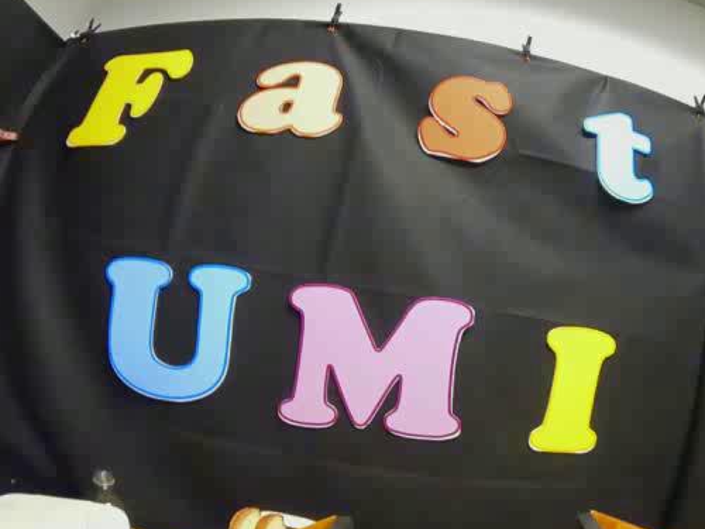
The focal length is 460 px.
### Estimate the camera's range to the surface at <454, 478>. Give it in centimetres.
80.6

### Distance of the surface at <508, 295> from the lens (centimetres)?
90.2

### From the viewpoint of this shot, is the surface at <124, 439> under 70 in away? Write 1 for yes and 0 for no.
1

